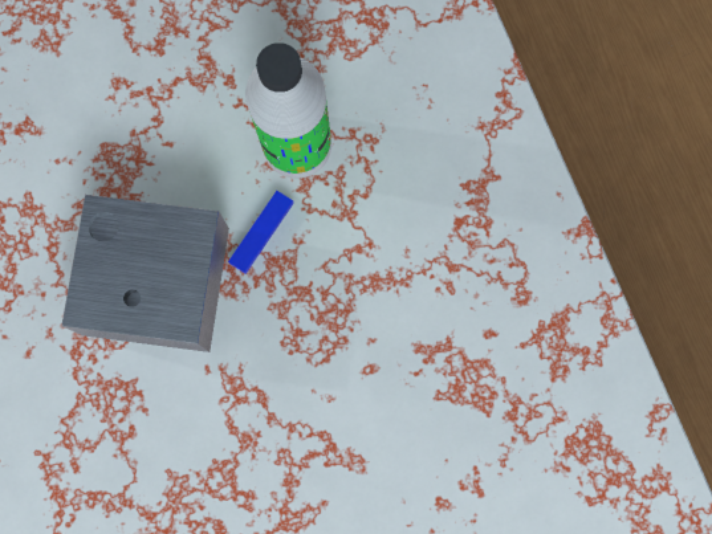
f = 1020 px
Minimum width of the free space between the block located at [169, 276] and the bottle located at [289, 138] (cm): 6.2
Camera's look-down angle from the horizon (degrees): 79
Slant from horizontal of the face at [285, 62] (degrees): 0
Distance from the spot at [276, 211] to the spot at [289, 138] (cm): 10.2
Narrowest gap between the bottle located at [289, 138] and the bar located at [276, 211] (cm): 1.5
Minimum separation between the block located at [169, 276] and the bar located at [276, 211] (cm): 0.5
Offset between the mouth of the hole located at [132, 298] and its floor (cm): 1.2
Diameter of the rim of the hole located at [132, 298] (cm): 1.3
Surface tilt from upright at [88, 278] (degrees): 90
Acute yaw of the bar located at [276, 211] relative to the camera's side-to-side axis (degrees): 57
